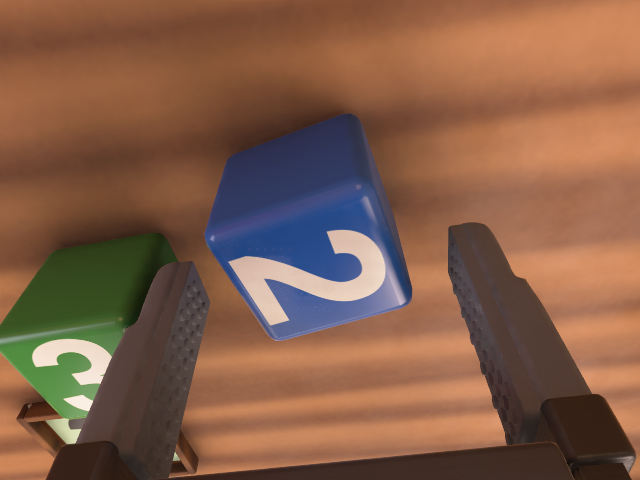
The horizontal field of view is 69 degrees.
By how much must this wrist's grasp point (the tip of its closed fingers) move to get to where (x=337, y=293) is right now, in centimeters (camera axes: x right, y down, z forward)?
(0.4, 0.6, -1.9)

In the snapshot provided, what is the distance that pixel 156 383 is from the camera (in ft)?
0.319

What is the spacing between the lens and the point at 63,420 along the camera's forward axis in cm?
20.6

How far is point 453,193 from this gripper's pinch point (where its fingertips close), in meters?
0.047

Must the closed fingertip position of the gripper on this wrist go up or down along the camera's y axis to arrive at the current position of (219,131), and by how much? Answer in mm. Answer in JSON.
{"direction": "up", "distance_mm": 37}

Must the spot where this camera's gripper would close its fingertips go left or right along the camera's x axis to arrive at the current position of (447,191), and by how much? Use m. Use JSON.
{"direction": "right", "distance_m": 0.038}

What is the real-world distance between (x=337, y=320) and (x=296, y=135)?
0.161 feet

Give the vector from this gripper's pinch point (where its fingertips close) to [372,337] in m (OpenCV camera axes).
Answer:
(0.020, 0.031, 0.051)

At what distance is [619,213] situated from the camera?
0.483 ft

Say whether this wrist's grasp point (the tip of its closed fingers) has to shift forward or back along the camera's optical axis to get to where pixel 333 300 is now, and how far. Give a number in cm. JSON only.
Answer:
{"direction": "back", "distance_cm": 1.8}

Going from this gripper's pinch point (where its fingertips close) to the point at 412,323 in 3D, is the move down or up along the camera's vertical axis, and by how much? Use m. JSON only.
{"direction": "down", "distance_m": 0.025}

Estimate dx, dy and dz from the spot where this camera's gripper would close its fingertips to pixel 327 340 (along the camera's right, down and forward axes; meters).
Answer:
(0.002, 0.032, 0.051)

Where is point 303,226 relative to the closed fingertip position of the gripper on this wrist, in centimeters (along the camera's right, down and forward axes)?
(-0.4, -1.0, -3.1)

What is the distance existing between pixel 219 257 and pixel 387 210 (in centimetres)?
4.2

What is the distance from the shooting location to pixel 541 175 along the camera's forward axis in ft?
0.454

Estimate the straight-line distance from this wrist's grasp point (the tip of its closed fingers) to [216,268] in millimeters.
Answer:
46

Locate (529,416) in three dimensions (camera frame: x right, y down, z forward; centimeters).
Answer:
(3.6, 3.0, 7.9)

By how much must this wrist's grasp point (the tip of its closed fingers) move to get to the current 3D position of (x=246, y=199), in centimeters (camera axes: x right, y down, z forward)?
(-1.7, -1.6, -2.5)

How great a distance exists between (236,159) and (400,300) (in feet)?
0.186

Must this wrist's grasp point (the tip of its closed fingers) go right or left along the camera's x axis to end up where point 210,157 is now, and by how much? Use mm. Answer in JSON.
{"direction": "left", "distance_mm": 32}
